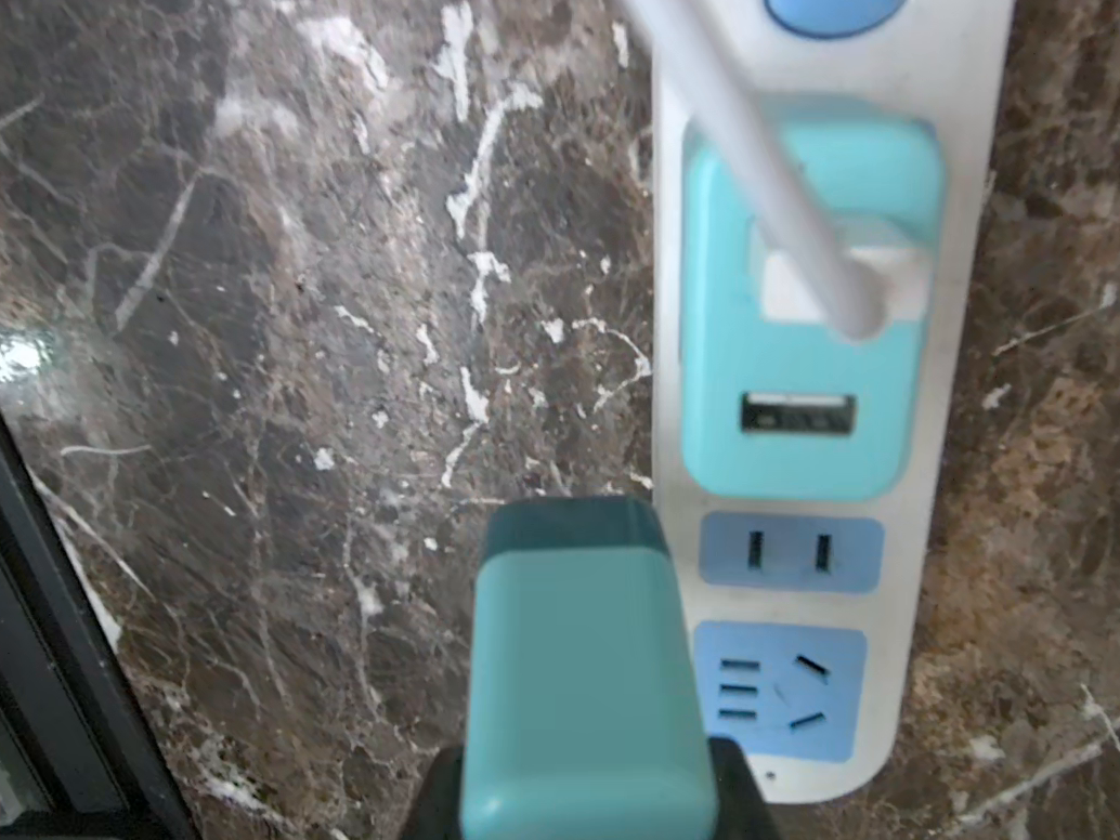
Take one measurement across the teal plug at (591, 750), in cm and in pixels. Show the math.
Real span ≈ 2.5 cm
Edge pixels: (464, 760), (705, 743)
Span in the image = √((705 − 464)² + (760 − 743)²) = 242 px
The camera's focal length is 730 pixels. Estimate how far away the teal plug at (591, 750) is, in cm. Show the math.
Depth = focal length × real span ÷ span in the image = 730 × 2.5 ÷ 242 = 7.5 cm
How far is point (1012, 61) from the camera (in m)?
0.130
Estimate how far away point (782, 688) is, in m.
0.151
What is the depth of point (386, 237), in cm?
15.8
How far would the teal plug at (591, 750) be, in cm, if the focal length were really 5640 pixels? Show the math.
Depth = focal length × real span ÷ span in the image = 5640 × 2.5 ÷ 242 = 58.3 cm
